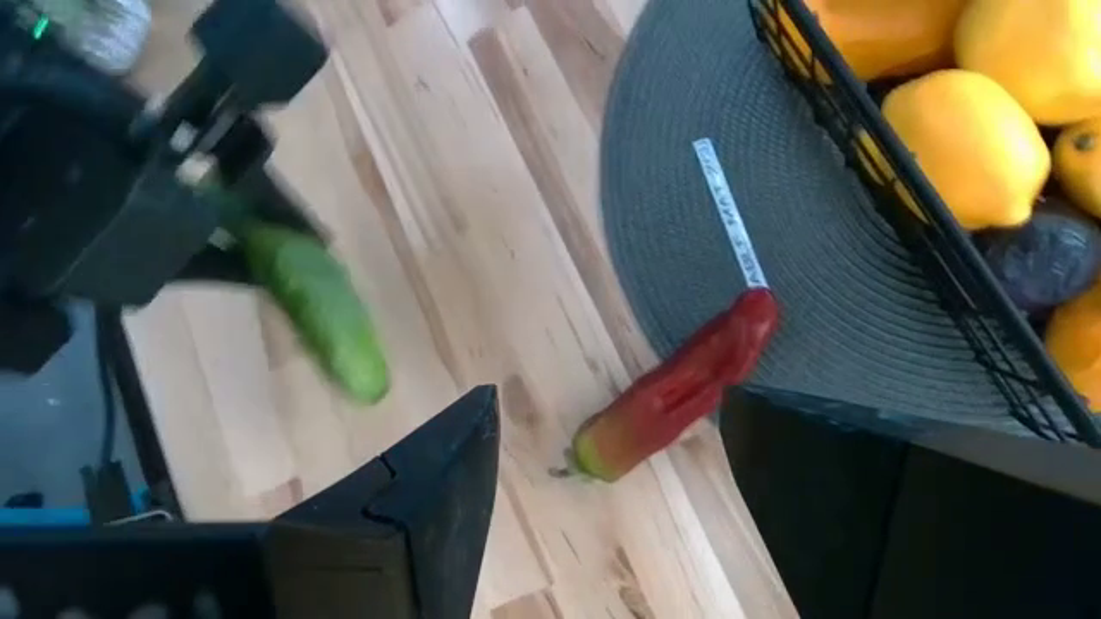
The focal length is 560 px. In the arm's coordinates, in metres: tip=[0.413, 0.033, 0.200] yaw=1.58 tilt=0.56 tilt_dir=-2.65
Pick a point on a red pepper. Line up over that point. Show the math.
Red pepper: at (670, 394)
Spot straight below the gripper: (682, 393)
Offset right in the picture ≈ -0.006 m
Offset up in the picture ≈ -0.001 m
Picture right, in the arm's axes = (cos(yaw), sin(yaw)) = (cos(1.58), sin(1.58)) = (-0.009, 1.000)
Picture up, in the arm's axes = (-sin(yaw), cos(yaw)) = (-1.000, -0.009)
Move = offset right * picture right + offset up * picture up = -0.006 * (-0.009, 1.000) + (-0.001) * (-1.000, -0.009) = (0.001, -0.006) m
New position = tip + move = (0.413, 0.033) + (0.001, -0.006) = (0.414, 0.027) m
Length of the move = sqrt(0.001^2 + (-0.006)^2) = 0.006 m
Lined up already (within 0.02 m)? 0.006 < 0.02, so yes
